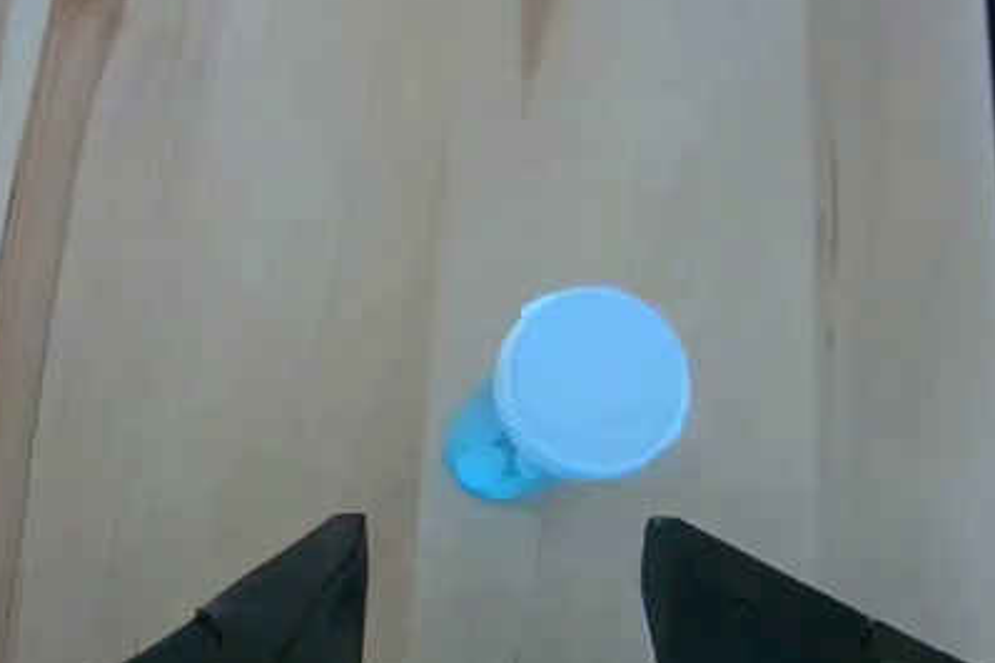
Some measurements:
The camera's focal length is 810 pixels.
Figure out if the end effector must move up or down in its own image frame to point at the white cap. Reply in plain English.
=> Up, in the camera frame.
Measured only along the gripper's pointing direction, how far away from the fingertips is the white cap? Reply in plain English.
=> 0.9 centimetres or so.
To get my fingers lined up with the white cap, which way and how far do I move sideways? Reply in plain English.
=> 1.0 centimetres to the right to line up with the white cap.
